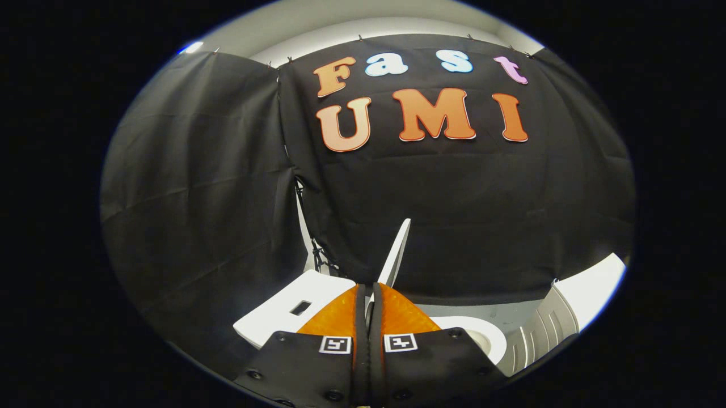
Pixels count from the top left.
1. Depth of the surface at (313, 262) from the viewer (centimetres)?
143.8 centimetres.
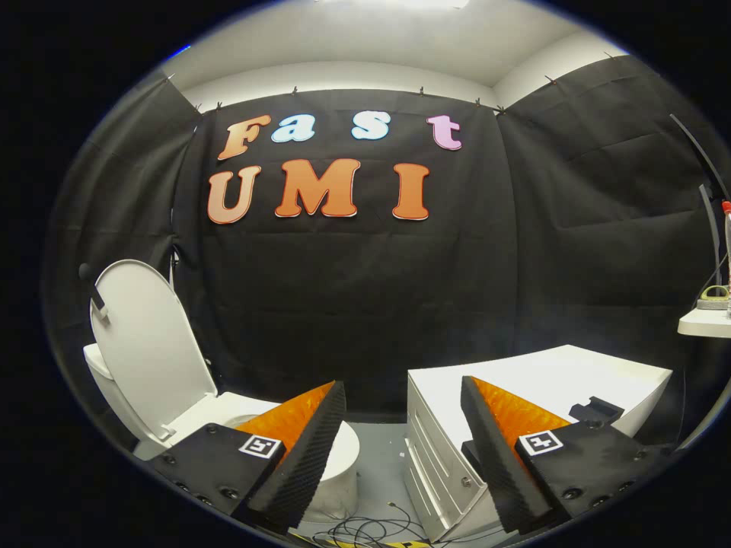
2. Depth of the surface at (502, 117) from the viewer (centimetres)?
108.9 centimetres.
